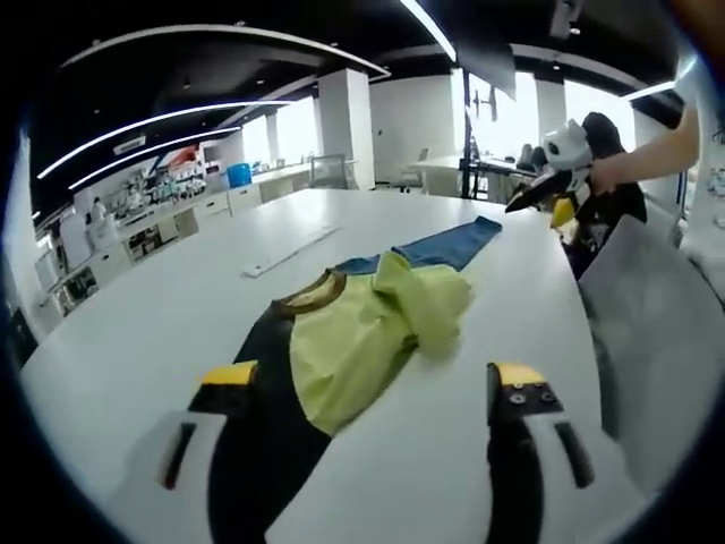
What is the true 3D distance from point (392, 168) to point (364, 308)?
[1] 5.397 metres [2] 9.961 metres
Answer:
1
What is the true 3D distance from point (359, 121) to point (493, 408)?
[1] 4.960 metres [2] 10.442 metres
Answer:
1
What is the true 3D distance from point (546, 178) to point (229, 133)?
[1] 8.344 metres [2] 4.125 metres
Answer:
1
